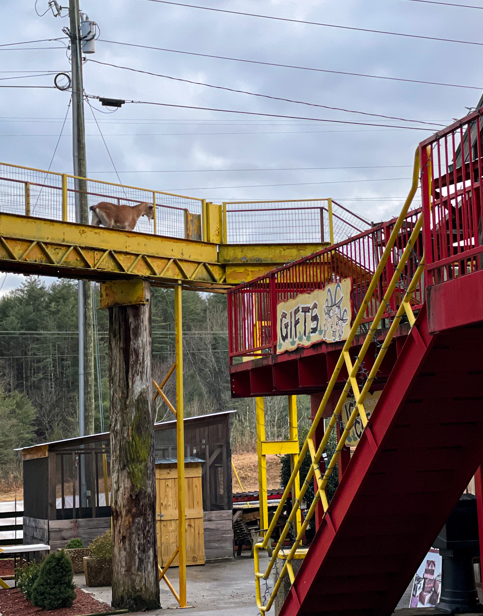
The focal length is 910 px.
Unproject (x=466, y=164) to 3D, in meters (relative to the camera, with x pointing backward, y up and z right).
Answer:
(-10.34, 1.62, 2.54)

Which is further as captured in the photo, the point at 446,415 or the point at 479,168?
the point at 446,415

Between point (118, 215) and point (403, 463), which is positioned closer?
point (403, 463)

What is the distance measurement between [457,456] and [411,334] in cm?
179

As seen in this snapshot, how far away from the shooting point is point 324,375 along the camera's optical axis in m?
10.9

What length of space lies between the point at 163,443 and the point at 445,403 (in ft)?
56.1

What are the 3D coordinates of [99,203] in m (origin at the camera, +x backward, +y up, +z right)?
(-14.83, 1.69, -2.31)

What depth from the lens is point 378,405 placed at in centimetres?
761

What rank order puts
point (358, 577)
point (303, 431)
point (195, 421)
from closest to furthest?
1. point (358, 577)
2. point (195, 421)
3. point (303, 431)

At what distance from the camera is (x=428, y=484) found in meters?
8.53

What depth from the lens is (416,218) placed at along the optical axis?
9.20 meters

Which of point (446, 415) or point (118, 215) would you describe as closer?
point (446, 415)

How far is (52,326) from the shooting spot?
6500cm

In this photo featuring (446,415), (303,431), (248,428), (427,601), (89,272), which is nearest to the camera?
(446,415)

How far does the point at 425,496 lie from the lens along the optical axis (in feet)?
28.4

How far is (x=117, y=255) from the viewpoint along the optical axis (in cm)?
1488

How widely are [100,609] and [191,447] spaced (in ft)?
27.8

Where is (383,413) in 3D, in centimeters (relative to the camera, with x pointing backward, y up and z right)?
(-758, -88, 118)

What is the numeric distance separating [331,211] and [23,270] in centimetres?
567

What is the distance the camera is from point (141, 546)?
577 inches

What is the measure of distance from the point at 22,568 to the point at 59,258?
8.54 metres

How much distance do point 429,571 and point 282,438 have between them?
160 ft

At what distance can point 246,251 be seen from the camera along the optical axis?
634 inches
